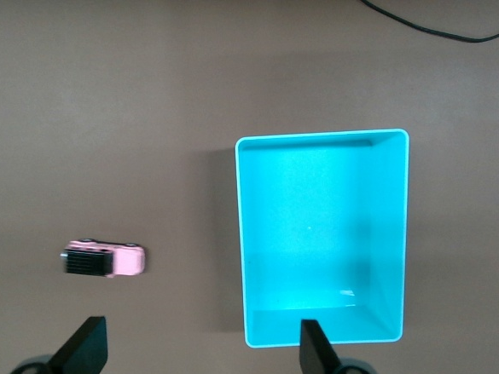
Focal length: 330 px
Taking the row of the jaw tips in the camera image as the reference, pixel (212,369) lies below it.
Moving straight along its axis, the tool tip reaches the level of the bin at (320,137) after 33.0 centimeters.
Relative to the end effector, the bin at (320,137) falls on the right.
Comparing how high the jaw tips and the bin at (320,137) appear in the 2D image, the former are lower.
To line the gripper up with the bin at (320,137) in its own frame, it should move 14.8 centimeters to the right and 12.2 centimeters up.
